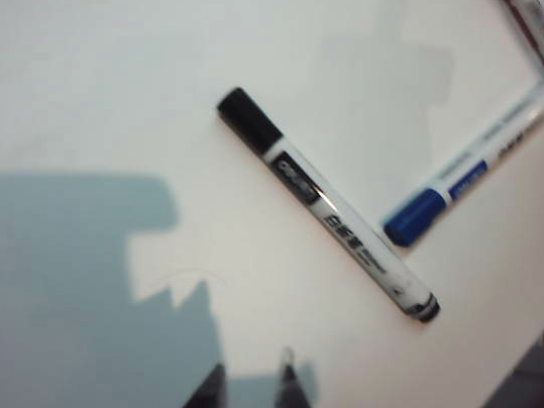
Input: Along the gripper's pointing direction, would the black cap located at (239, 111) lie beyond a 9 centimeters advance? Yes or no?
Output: yes
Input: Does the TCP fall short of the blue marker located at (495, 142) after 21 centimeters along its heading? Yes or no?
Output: no
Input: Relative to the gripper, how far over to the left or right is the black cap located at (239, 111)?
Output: left 1.9 centimeters
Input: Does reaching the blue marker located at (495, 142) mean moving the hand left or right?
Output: right
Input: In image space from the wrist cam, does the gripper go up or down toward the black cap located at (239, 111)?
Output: up
